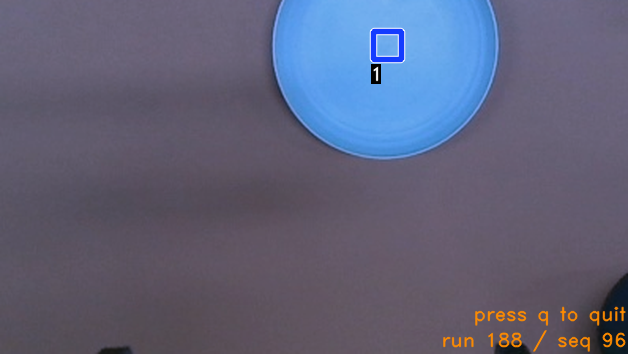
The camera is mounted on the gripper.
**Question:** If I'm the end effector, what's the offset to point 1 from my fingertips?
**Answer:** Right: 4.2 centimetres, up: 9.1 centimetres and forward: 40.6 centimetres.

